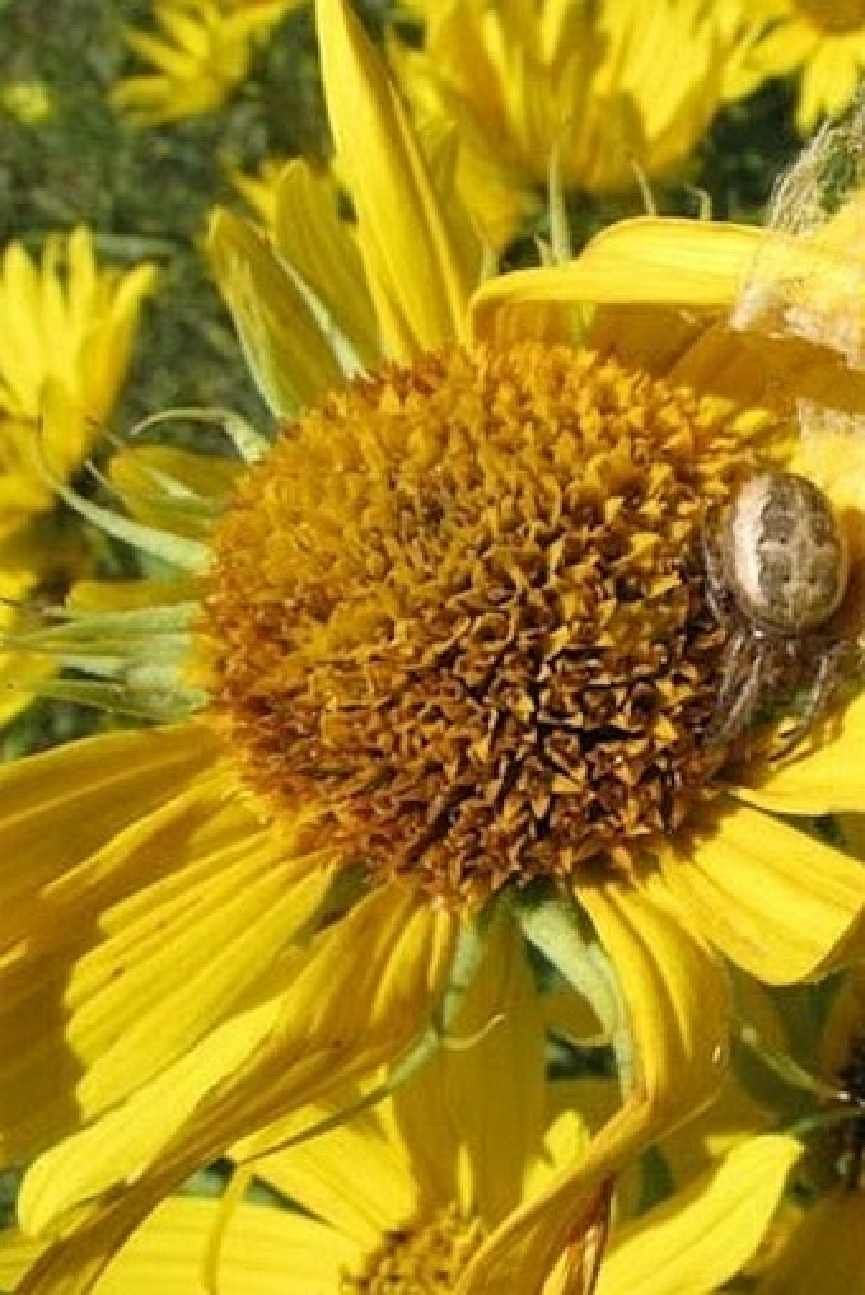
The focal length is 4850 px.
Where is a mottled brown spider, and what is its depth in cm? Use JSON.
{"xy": [777, 606], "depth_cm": 21.7}
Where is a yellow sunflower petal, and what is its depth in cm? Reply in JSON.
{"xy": [627, 273], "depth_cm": 21.9}
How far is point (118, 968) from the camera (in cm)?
22.5
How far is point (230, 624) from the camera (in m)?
0.227
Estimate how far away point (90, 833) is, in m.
0.230
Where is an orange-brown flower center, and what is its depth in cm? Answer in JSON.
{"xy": [477, 614], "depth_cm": 22.3}
